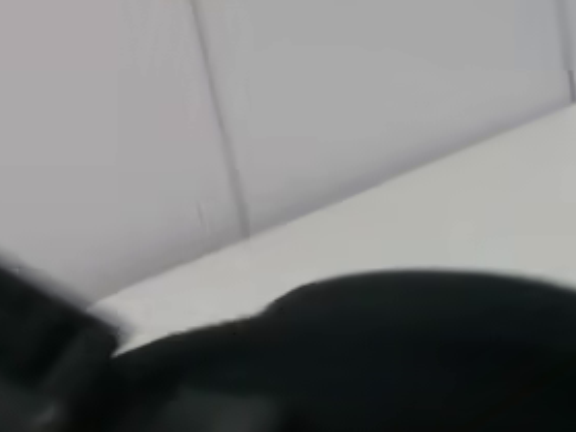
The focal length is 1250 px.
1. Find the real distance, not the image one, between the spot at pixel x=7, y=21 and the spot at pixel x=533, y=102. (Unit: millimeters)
around 498 millimeters
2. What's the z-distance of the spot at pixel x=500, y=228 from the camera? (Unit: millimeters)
around 806 millimeters
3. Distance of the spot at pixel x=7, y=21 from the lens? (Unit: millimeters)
around 838 millimeters
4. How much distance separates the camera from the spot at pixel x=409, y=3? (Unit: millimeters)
around 1037 millimeters
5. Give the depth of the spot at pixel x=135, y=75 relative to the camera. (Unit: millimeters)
around 894 millimeters
